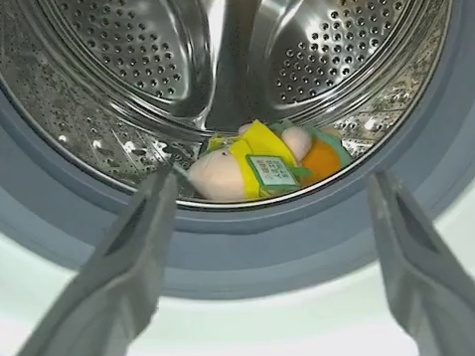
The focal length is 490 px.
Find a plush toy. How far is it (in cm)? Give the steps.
Position in the image: (266, 163)
Edge pixels: (188, 176), (339, 141)
Size in pixels = sqrt((339 - 188)^2 + (176 - 141)^2) = 155 px
Actual size ≈ 15.8 cm
Depth = focal length * actual size / size in pixels = 490 * 15.8 / 155 = 49.9 cm
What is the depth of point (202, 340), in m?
0.368
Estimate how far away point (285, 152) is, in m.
0.479
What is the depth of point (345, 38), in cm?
62.9
